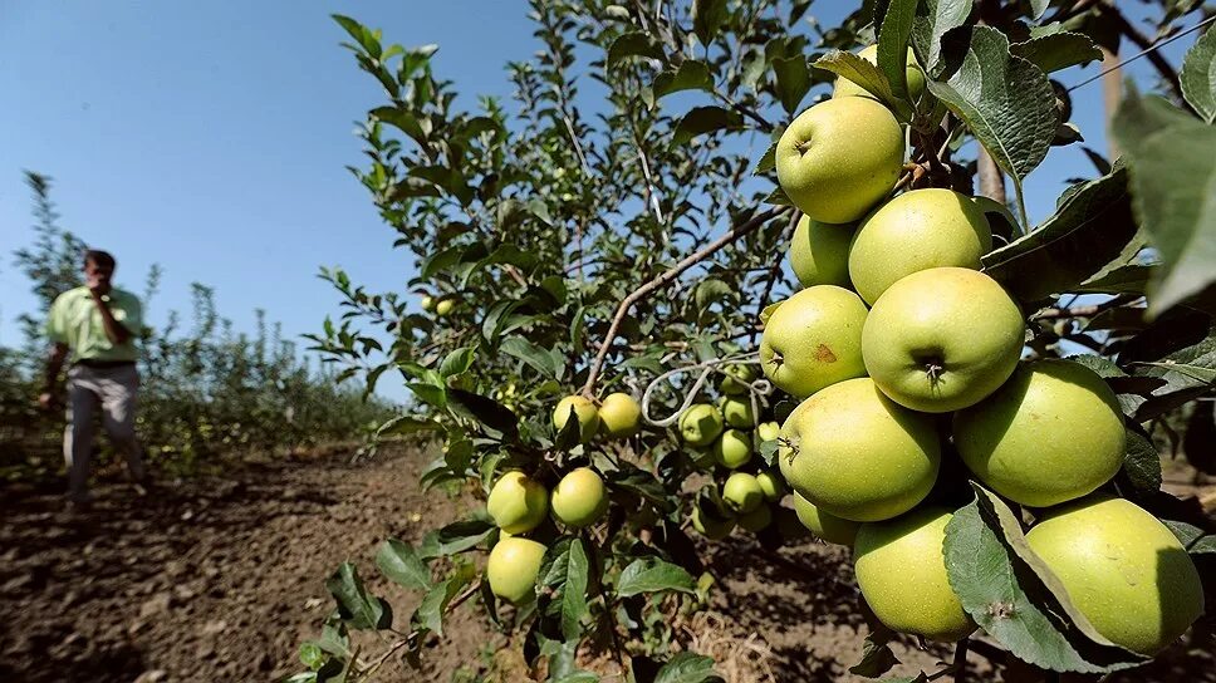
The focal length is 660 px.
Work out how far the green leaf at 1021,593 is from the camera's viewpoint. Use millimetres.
It's 269 mm away.
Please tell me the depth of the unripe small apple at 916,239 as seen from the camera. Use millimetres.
Close to 294 mm.
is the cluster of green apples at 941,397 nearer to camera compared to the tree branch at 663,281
Yep.
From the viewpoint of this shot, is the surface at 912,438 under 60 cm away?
Yep.
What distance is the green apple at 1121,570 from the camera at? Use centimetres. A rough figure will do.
The depth is 26 cm.
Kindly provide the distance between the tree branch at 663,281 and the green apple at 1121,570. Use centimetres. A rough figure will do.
Estimated: 36 cm.
